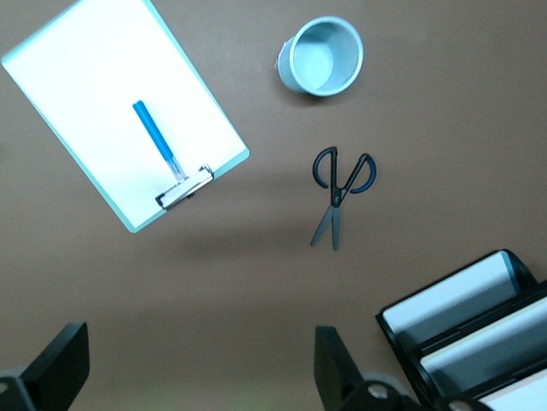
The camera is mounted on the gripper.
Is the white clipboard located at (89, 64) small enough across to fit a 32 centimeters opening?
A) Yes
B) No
A

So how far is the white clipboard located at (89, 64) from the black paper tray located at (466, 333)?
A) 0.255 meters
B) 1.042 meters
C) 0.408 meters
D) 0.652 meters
D

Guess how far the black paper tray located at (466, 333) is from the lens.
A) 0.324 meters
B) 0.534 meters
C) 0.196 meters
B

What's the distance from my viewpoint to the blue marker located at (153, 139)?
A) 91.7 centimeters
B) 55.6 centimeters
B

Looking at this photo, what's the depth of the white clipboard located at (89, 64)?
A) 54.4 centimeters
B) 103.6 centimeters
A

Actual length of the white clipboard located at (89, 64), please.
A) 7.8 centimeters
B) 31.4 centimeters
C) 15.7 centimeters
B

